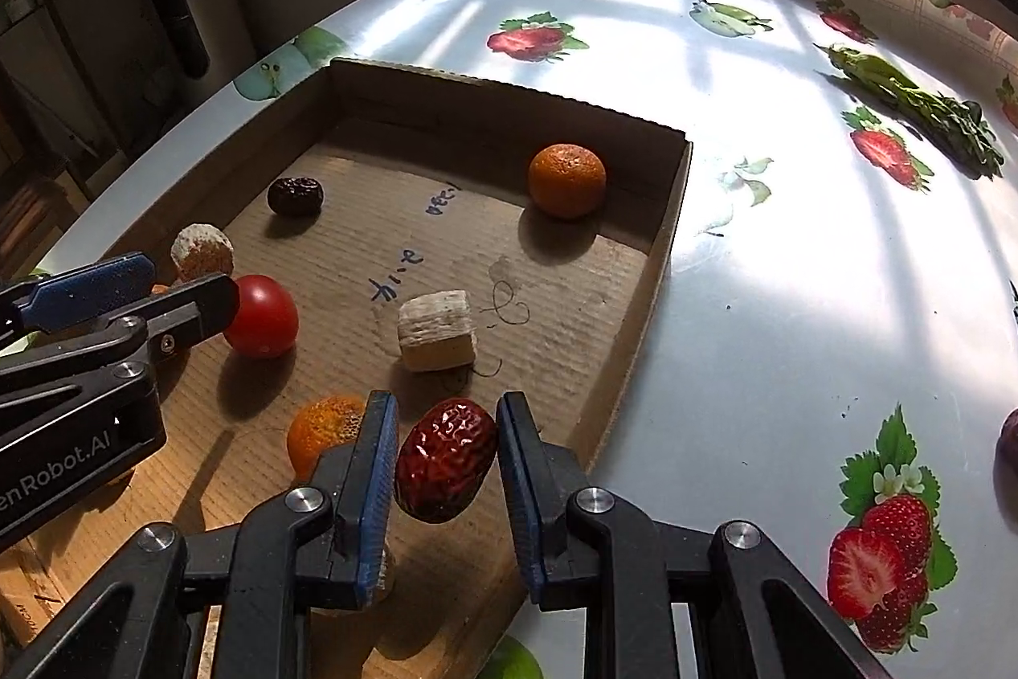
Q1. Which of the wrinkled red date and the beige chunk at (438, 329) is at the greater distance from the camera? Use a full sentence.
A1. Measured from the camera, the farther of the wrinkled red date and the beige chunk at (438, 329) is the beige chunk.

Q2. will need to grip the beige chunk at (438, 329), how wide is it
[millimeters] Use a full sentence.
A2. Edge to edge, the beige chunk at (438, 329) spans 24 millimetres.

